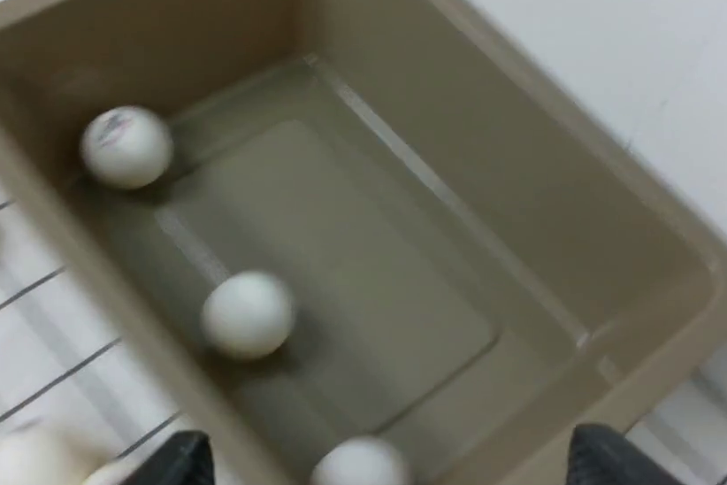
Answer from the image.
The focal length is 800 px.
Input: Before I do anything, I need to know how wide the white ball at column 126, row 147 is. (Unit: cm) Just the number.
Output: 4.3
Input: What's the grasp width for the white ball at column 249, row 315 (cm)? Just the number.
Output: 4.2
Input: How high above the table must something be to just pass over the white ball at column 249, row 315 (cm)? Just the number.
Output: 3.8
